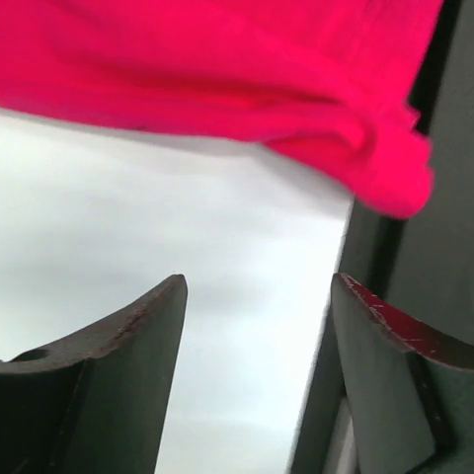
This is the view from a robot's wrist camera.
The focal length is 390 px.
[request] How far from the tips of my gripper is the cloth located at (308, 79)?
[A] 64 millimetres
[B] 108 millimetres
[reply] B
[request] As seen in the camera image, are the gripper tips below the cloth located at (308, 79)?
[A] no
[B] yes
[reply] B
